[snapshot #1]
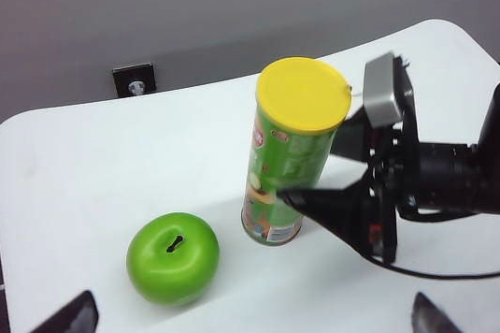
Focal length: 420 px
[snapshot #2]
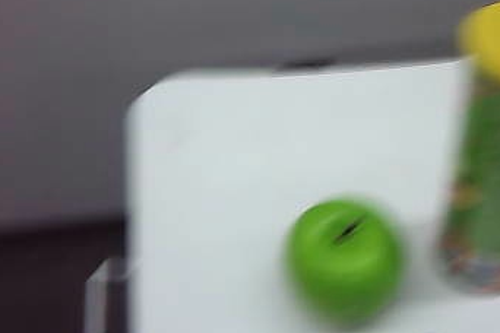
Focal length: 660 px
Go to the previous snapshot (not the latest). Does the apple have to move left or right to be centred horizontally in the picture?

Right.

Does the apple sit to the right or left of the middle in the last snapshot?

Right.

